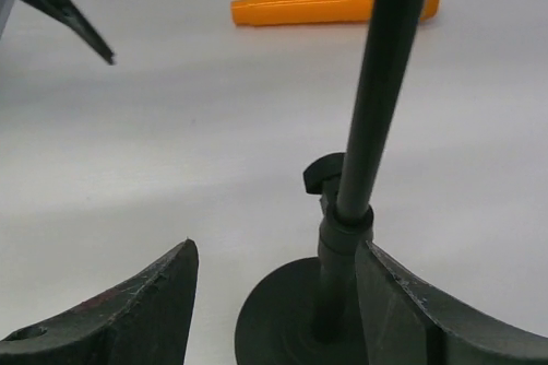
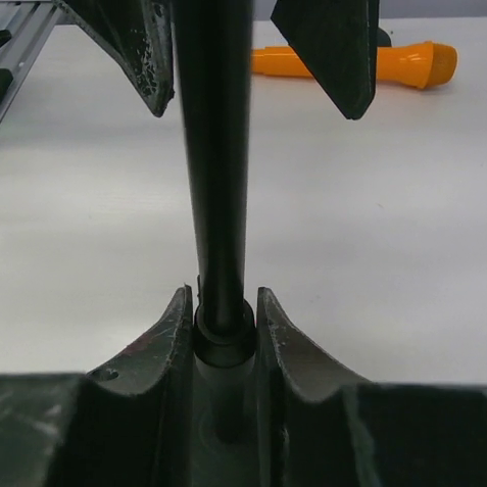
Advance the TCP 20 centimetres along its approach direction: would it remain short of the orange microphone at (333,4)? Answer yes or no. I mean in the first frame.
yes

